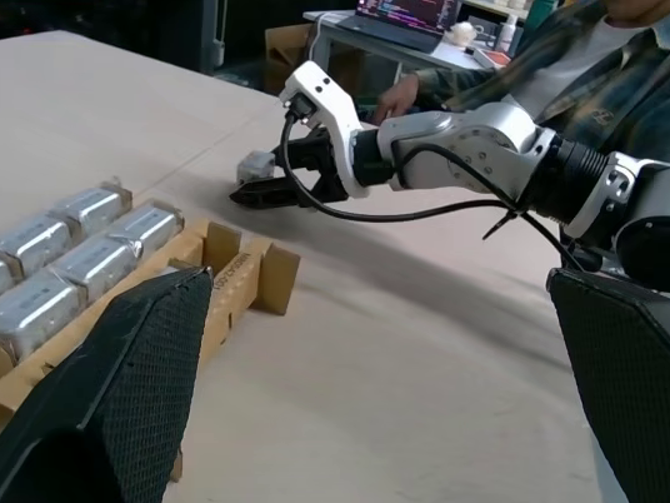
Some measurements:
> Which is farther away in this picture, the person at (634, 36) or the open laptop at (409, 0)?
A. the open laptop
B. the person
A.
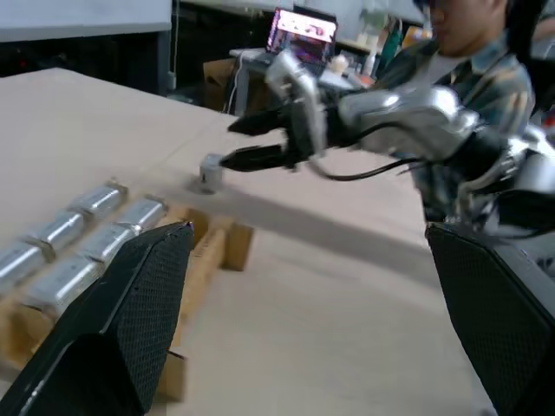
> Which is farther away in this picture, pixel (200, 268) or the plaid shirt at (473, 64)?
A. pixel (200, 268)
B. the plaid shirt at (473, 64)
B.
